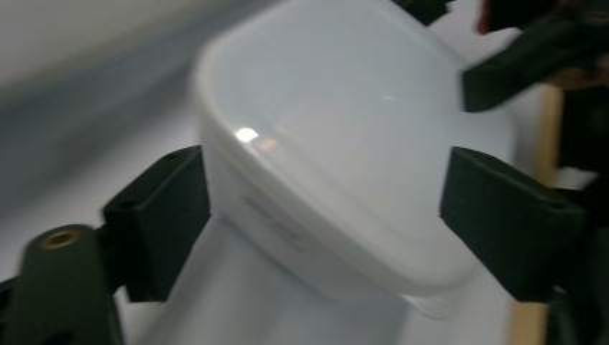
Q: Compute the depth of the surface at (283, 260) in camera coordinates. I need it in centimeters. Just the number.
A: 13.9
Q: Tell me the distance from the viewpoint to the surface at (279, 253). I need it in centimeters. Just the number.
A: 13.8
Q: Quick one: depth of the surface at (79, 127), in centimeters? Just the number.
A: 13.5
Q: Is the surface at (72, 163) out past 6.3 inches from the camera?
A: no
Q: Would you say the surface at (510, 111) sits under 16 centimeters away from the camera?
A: no
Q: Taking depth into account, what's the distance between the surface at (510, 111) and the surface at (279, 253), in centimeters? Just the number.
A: 27.7
